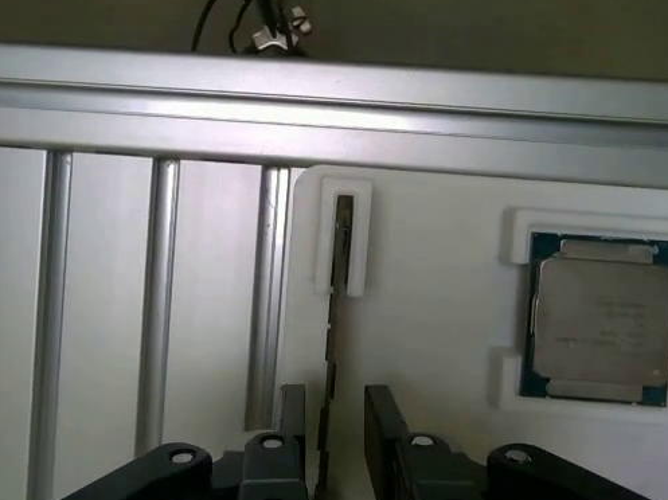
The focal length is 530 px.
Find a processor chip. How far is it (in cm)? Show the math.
Location: (601, 292)
Endpoints: (594, 398), (606, 238)
Apparent size = √((606 - 594)² + (398 - 238)²) = 160 px
Actual size ≈ 5.0 cm
Distance from the camera = focal length × actual size / apparent size = 530 × 5.0 / 160 = 16.6 cm
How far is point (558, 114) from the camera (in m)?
0.184
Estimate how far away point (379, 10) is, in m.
1.041
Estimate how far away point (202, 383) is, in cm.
19.0
